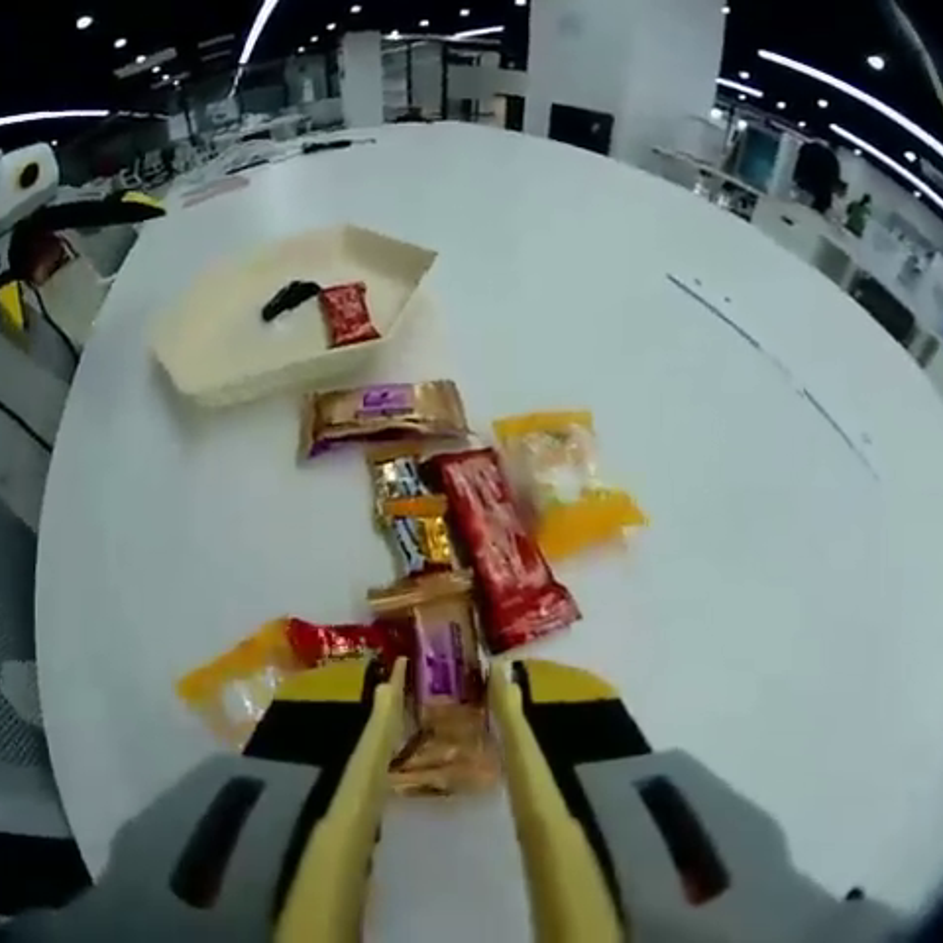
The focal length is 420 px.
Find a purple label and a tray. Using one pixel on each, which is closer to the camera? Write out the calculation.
Purple label: pixel (389, 397), depth ≈ 19.7 cm
Tray: pixel (224, 358), depth ≈ 24.2 cm
Comparison: 19.7 < 24.2
Closer to the camera: purple label
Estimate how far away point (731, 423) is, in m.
0.22
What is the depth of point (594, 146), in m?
1.87
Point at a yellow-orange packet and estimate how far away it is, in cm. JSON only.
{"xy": [582, 511], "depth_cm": 16.5}
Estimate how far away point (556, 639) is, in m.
0.15
